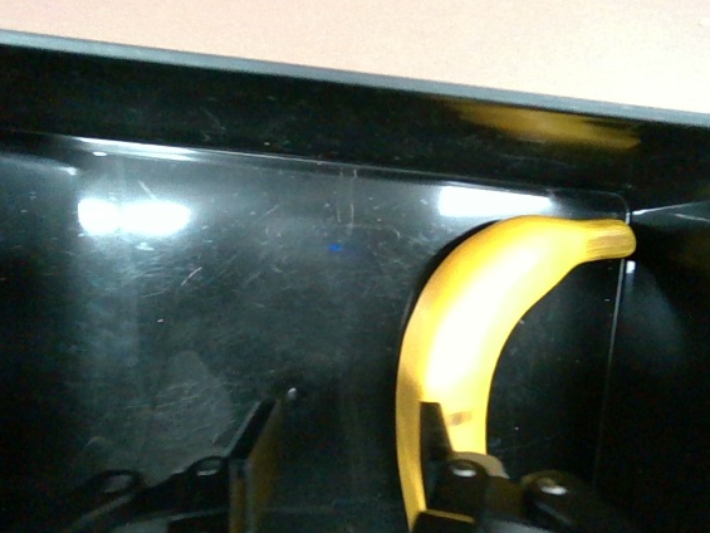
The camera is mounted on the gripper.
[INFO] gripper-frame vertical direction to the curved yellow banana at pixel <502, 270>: up
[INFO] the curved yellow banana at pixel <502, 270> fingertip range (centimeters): 8.9
